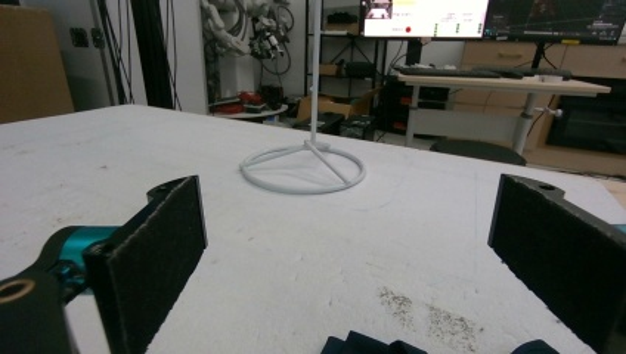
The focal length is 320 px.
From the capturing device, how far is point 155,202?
0.245 ft

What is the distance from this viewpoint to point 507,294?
0.19m

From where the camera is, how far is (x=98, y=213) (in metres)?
0.26

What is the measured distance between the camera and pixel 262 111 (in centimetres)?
312.3

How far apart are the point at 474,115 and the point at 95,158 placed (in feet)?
5.95

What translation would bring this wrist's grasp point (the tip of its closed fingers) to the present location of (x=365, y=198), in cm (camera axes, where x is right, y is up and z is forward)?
(4.1, -1.4, 18.9)

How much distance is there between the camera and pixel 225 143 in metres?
0.44

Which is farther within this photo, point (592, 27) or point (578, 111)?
point (578, 111)

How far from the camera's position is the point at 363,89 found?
10.314 feet

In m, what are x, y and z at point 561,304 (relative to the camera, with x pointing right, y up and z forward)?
(0.056, -0.029, 0.072)

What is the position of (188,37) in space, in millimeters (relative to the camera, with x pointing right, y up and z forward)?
(-981, 1098, 2519)

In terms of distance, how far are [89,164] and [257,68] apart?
3322 millimetres

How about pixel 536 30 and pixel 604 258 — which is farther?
pixel 536 30

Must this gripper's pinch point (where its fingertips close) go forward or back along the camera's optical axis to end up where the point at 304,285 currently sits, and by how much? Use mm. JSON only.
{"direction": "forward", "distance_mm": 80}

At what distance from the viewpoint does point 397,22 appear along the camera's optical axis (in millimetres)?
1644

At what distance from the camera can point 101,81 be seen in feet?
6.86

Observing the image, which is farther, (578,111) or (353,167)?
(578,111)

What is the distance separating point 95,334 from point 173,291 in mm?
122

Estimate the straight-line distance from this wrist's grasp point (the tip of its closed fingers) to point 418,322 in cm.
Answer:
10.3

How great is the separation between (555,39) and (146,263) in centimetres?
199.7

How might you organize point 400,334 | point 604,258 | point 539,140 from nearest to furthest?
point 604,258
point 400,334
point 539,140

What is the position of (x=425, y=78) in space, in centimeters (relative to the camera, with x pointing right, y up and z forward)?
(49.2, 42.4, 139.0)

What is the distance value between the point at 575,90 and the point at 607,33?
1.652ft

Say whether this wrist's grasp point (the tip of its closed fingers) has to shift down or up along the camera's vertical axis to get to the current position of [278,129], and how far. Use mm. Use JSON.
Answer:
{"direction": "up", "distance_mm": 84}

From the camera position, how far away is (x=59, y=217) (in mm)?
255

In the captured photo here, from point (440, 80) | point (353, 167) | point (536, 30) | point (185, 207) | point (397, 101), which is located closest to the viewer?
point (185, 207)

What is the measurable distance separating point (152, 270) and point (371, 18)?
6.061 ft
